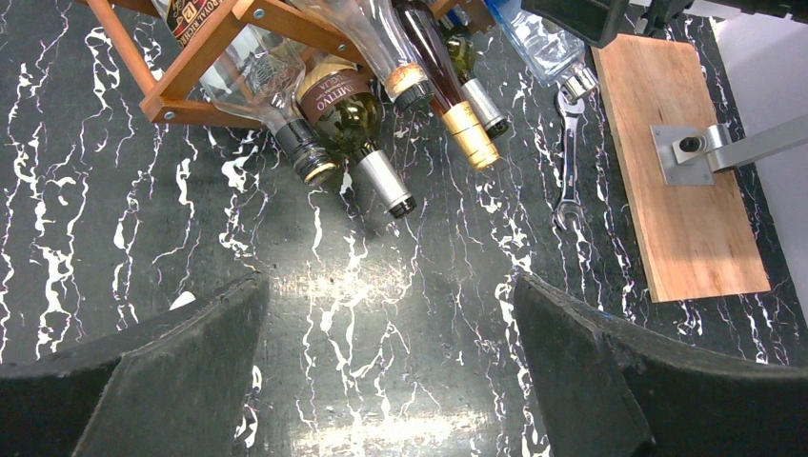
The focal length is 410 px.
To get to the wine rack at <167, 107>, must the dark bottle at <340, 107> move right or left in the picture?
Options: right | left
left

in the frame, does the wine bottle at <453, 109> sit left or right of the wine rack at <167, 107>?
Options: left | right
right

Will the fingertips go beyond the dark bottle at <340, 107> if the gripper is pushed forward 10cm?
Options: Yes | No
No

